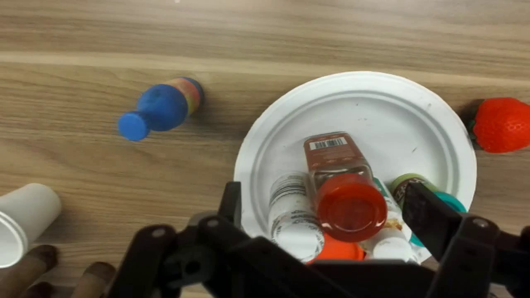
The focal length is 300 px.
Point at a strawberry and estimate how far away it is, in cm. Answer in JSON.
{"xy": [501, 127], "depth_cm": 23.2}
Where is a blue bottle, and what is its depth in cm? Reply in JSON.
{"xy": [172, 99], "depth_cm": 20.9}
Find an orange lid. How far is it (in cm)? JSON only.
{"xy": [352, 205], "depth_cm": 18.7}
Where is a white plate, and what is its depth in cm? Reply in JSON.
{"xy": [405, 128], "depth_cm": 27.4}
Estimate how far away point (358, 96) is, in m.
0.256
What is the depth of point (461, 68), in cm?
25.6
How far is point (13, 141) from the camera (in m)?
0.304
